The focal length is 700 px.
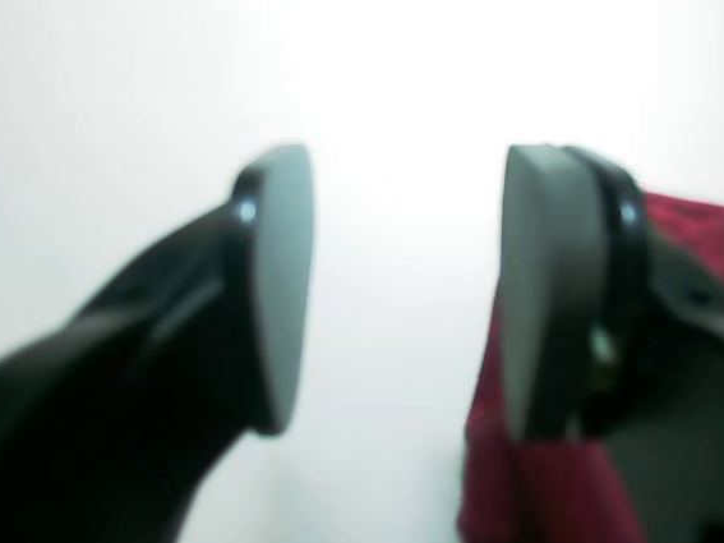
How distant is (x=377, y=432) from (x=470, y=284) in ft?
0.14

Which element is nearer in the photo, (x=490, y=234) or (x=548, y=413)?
(x=548, y=413)

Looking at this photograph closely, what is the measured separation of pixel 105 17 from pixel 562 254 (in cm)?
18.3

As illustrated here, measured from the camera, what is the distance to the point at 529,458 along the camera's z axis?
0.15m

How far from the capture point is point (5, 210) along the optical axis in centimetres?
20.2

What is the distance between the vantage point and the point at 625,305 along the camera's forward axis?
0.08 meters

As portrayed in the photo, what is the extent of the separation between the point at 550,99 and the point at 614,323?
11.8cm

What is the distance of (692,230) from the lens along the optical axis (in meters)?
0.16

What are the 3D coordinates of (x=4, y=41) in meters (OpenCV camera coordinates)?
(-0.109, -0.071, 0.217)

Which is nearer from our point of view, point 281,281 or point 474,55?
point 281,281

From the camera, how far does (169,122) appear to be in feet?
0.66

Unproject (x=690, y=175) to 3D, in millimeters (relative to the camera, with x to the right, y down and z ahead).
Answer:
(87, -25, 176)

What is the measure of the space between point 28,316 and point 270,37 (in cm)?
10.2

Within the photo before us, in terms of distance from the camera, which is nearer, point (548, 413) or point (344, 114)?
point (548, 413)

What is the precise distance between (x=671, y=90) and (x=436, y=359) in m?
0.10

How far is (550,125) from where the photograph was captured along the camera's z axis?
18.5 cm

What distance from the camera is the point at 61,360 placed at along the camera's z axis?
7.1cm

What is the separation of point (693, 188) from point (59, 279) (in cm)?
17.1

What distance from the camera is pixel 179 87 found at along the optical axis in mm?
204

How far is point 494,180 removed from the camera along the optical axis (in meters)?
0.18

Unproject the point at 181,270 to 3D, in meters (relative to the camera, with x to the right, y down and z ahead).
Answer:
(-0.022, 0.000, 0.087)
